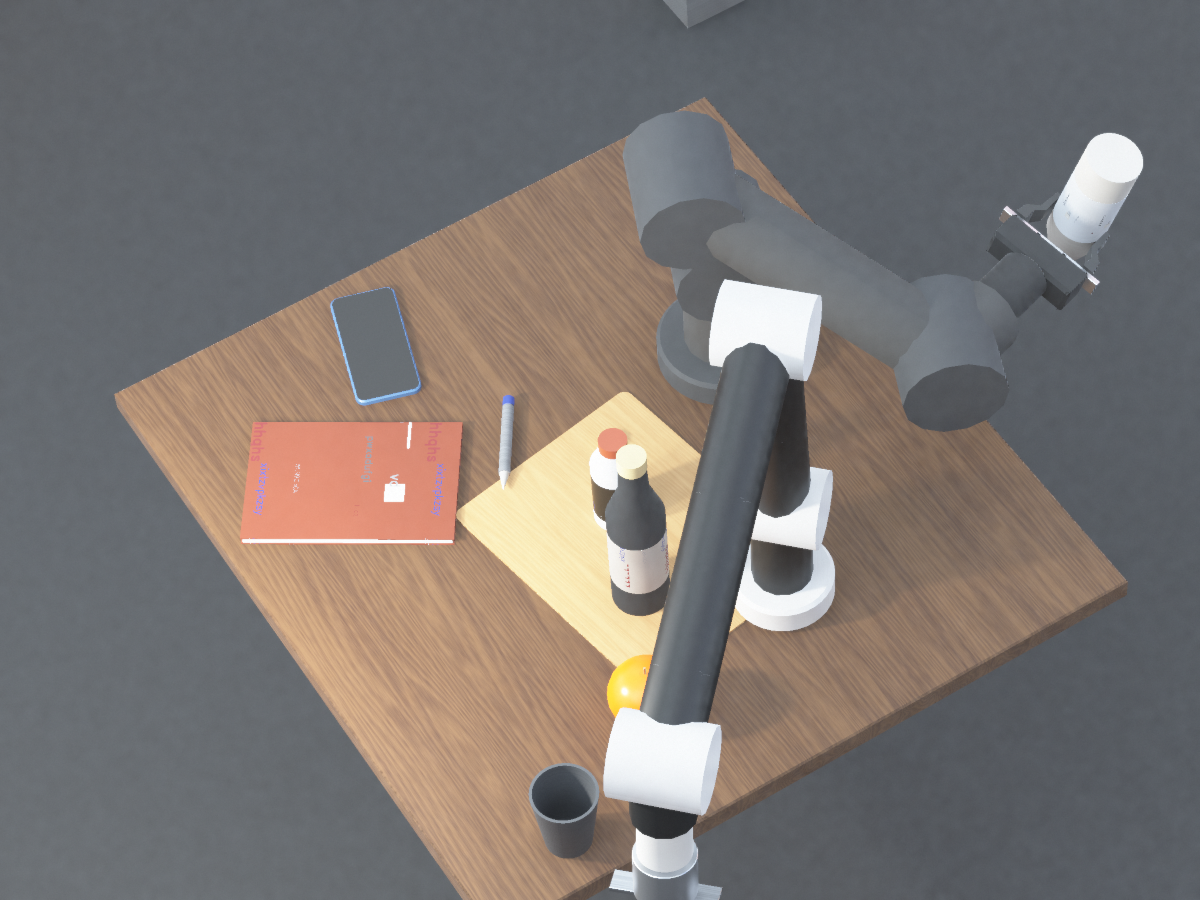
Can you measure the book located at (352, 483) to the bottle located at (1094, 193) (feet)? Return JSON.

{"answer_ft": 2.7}

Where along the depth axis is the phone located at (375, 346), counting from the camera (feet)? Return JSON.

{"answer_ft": 14.2}

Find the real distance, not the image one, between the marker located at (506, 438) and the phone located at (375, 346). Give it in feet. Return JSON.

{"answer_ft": 0.6}

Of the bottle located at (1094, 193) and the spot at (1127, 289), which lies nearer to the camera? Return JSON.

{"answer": "bottle located at (1094, 193)"}

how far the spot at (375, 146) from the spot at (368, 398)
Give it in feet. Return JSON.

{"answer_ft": 4.0}

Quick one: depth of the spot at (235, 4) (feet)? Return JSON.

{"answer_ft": 18.4}

